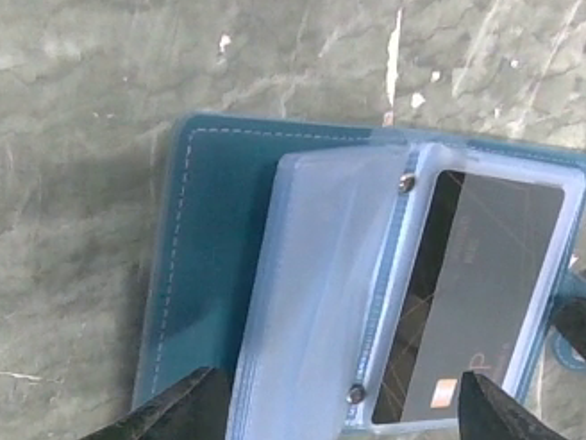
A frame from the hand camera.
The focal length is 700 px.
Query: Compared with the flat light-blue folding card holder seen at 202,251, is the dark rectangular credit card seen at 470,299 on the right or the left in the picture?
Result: right
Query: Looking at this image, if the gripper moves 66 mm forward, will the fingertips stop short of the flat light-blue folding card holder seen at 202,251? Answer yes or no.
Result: no
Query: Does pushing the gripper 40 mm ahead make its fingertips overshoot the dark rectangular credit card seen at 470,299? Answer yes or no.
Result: no
